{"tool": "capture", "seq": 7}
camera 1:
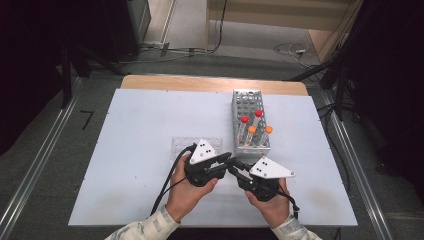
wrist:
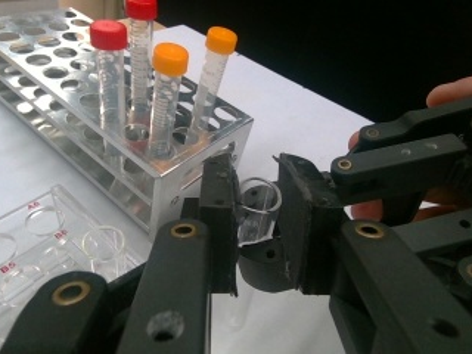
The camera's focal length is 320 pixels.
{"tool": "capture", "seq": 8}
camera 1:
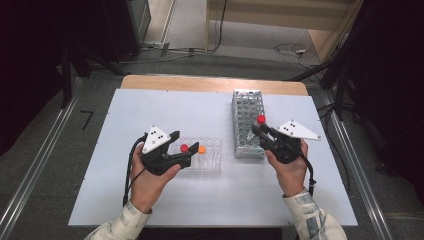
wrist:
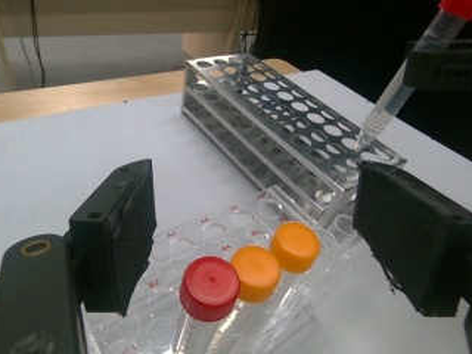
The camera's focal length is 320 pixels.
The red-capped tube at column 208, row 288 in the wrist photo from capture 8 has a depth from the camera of 4.3 in.
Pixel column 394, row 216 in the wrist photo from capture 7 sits 5.7 in from the camera.
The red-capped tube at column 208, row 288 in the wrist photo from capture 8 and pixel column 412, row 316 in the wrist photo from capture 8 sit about 9.1 in from each other.
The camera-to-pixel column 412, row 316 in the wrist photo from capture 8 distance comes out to 10.5 in.
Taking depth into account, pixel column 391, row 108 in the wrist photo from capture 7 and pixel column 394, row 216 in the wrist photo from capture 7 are 36.2 in apart.
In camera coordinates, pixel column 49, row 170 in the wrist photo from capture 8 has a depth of 11.9 in.
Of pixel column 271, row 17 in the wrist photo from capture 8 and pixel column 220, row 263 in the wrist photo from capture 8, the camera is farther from pixel column 271, row 17 in the wrist photo from capture 8.
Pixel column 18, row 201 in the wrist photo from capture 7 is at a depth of 9.3 in.
